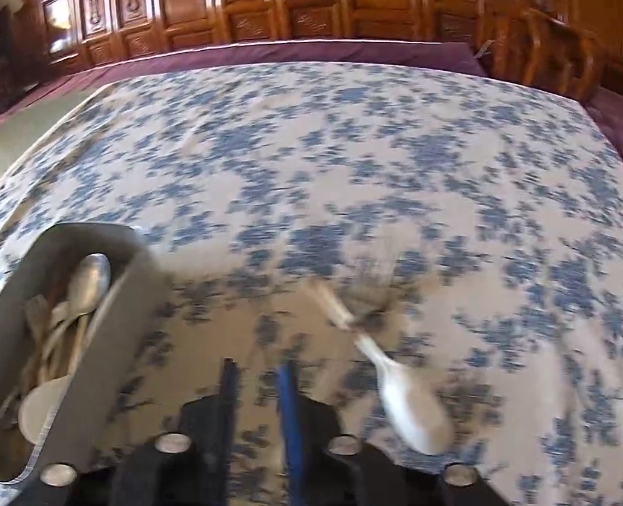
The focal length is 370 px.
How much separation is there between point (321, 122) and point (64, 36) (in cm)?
164.7

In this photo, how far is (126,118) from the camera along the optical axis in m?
0.533

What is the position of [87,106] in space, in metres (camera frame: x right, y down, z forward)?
(-0.440, -0.311, 0.617)

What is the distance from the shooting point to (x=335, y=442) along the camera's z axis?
75mm

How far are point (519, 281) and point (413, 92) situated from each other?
14.00 inches

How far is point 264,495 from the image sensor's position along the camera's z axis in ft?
0.586

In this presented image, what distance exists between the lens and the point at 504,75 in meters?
0.786

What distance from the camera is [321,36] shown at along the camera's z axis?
1129mm

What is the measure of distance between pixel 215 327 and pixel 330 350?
0.084 metres

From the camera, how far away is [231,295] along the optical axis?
0.277m

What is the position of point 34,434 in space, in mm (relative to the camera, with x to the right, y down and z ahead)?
(-173, 115, 168)

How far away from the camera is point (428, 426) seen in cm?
19.1

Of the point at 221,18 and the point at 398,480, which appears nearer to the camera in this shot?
the point at 398,480

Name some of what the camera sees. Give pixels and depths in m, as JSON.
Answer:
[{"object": "white plastic spoon", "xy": [406, 405], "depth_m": 0.198}]

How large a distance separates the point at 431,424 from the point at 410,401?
0.064 feet

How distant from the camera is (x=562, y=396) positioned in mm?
203

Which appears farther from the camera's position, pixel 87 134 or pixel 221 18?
pixel 221 18

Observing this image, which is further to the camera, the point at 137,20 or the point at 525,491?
the point at 137,20
